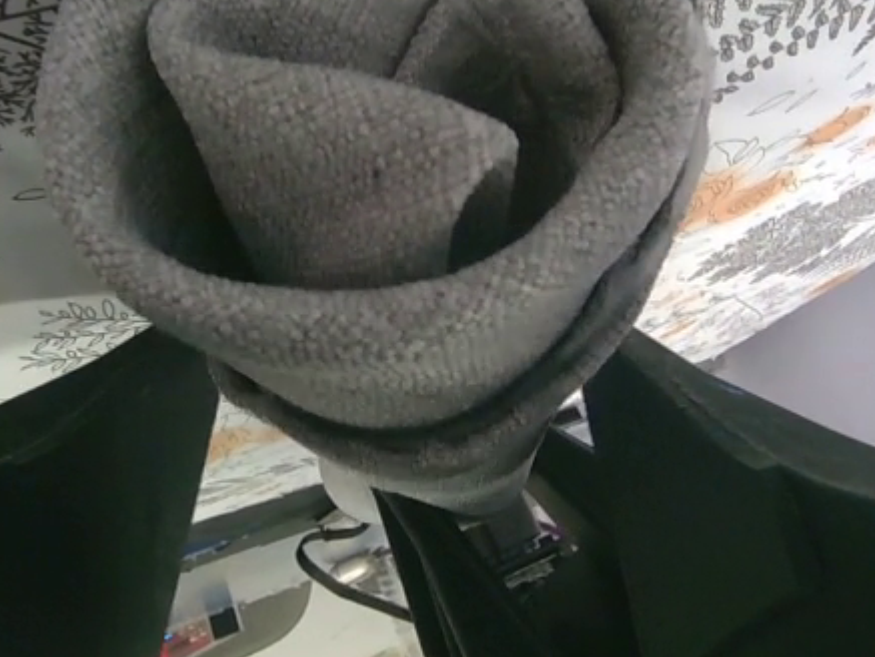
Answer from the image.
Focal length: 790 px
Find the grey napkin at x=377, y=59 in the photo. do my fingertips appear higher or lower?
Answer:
Lower.
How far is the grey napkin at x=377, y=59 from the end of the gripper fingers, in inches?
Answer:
3.1 inches.
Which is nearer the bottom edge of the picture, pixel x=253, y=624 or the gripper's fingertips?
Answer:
Pixel x=253, y=624.
